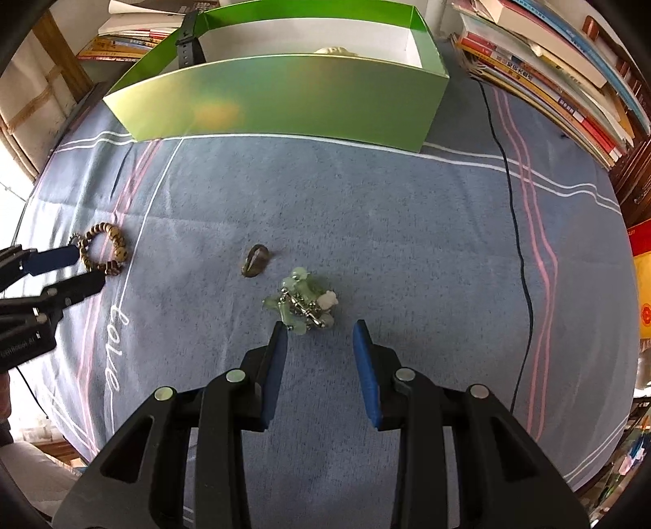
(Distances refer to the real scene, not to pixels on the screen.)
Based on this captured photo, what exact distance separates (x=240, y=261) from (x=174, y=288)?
5.0 cm

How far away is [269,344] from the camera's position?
9.6 centimetres

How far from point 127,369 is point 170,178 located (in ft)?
0.502

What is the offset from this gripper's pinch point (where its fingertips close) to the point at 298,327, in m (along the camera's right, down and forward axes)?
(-0.014, -0.003, 0.001)

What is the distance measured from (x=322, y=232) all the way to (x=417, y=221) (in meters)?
0.062

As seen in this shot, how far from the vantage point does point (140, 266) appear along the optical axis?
0.488 feet

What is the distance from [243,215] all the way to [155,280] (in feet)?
0.254

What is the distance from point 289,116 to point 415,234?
11.9cm

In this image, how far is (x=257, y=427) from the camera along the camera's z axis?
64 mm

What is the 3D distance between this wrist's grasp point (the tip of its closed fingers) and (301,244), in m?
0.054

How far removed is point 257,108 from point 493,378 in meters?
0.243

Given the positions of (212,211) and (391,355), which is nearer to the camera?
(391,355)

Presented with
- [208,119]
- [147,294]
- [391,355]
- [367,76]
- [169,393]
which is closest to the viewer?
[169,393]

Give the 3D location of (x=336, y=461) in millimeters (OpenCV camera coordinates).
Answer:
(8, 112, 111)

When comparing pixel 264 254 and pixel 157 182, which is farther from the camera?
pixel 157 182

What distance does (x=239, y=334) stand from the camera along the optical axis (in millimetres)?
135

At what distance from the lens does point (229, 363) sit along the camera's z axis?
0.426 feet

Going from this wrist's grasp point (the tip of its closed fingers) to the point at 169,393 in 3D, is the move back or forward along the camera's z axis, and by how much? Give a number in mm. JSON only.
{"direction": "back", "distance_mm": 66}

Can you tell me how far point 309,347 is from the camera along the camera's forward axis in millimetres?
132

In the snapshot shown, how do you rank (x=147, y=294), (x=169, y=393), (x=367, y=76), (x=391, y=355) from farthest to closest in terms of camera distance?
1. (x=147, y=294)
2. (x=367, y=76)
3. (x=391, y=355)
4. (x=169, y=393)

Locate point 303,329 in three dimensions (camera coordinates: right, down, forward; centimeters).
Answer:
(-1.0, 3.5, 13.1)

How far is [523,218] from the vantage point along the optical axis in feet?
0.494

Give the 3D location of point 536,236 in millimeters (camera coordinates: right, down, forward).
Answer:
(172, -23, 146)

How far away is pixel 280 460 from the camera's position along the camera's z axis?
0.365ft

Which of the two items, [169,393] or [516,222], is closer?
[169,393]

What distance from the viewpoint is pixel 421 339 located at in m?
0.131

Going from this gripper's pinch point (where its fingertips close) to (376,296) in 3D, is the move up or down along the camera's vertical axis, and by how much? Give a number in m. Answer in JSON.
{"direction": "up", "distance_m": 0.019}
